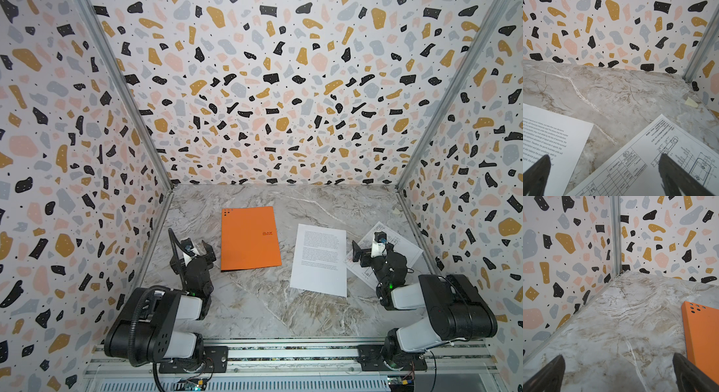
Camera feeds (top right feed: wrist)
Measured along the approach axis, the fingertips are short of the small yellowish scrap at (690, 102) by 8.1 inches.
Relative to my fingers, the small yellowish scrap at (690, 102) is on my right.
